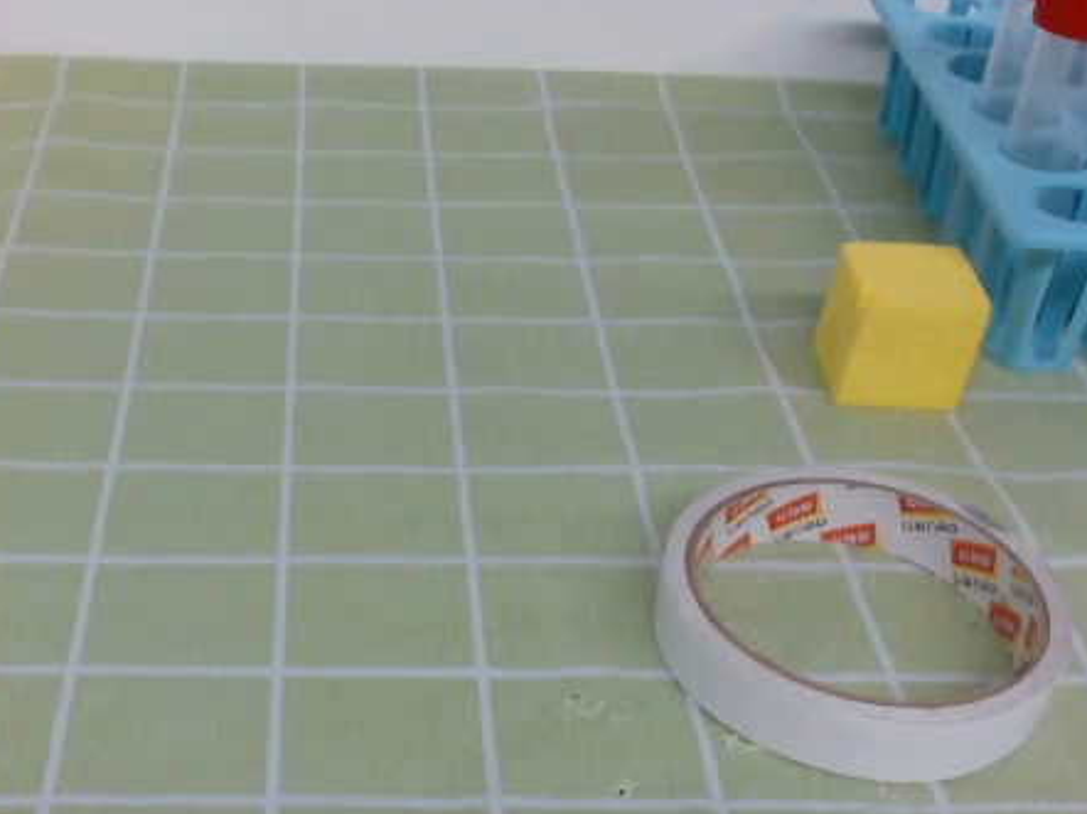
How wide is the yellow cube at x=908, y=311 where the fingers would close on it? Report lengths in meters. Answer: 0.048 m
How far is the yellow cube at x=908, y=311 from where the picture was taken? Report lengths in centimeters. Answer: 43.9 cm
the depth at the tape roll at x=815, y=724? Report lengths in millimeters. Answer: 337 mm
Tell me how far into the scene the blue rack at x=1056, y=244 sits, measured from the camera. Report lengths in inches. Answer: 17.3 in
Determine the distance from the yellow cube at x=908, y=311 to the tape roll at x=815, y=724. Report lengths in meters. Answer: 0.162 m
